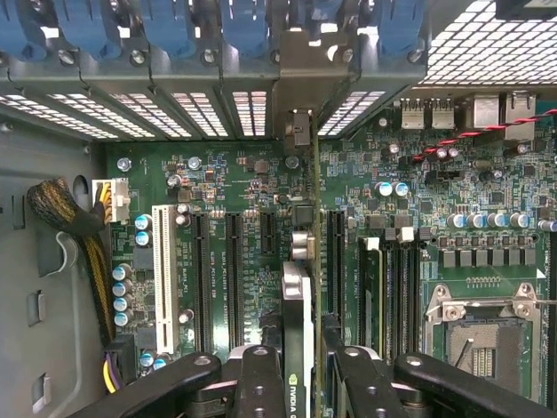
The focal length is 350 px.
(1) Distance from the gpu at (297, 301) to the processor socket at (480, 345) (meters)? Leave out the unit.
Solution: 0.151
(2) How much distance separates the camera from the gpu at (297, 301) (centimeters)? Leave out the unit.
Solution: 14.3
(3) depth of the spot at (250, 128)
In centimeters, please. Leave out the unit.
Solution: 17.7
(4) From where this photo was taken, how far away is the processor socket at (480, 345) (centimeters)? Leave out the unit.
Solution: 21.9
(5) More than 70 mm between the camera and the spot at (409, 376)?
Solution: Yes
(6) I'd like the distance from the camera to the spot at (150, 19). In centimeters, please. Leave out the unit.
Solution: 8.7
